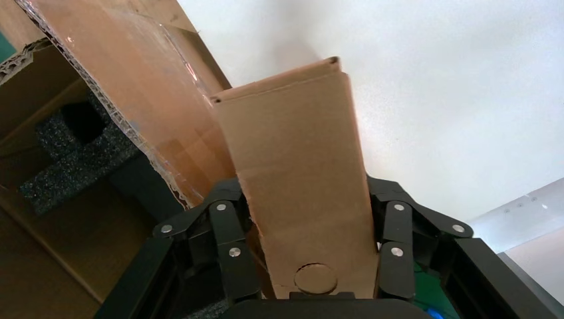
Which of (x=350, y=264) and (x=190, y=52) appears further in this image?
(x=190, y=52)

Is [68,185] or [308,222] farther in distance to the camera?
[68,185]

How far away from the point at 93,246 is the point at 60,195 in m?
0.090

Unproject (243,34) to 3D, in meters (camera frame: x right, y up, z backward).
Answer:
(-0.045, 0.147, -0.328)

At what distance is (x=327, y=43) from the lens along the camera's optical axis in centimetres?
32.9

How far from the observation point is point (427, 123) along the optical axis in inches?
14.09

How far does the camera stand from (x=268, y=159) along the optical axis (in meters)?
0.120

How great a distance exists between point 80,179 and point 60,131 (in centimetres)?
4.9

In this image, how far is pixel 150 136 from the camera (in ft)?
0.526

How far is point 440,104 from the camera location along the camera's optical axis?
348 millimetres

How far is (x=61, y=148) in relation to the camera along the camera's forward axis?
0.274 metres

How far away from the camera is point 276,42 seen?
1.089 ft

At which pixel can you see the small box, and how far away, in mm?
(300, 166), 120 mm

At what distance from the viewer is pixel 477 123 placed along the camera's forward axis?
0.355m

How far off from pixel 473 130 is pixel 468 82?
0.204ft

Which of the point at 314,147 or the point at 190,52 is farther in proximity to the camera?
the point at 190,52

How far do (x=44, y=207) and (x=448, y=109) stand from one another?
0.465 meters

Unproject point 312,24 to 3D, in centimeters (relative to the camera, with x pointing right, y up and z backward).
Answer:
(3.3, 15.5, -32.3)
